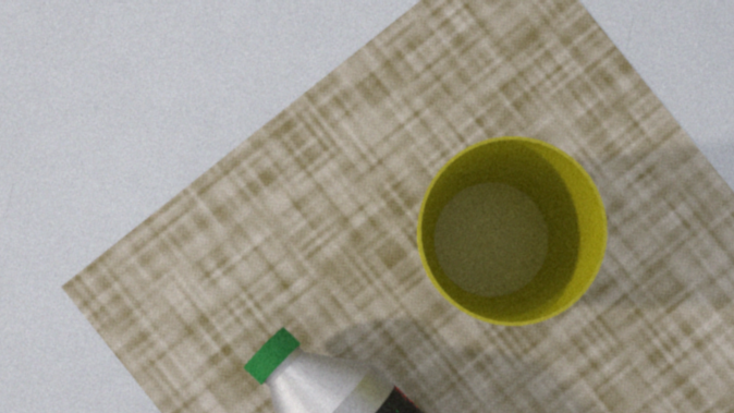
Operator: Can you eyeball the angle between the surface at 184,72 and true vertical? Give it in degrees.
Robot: 90
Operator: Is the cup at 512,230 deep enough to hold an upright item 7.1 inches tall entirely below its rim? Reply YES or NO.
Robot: NO
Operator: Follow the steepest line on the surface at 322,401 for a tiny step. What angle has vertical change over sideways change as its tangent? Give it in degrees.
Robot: 35
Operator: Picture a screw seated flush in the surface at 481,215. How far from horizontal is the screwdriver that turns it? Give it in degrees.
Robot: 90
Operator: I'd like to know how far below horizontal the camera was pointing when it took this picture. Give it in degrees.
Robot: 84
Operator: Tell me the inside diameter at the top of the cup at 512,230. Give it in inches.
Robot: 3.3
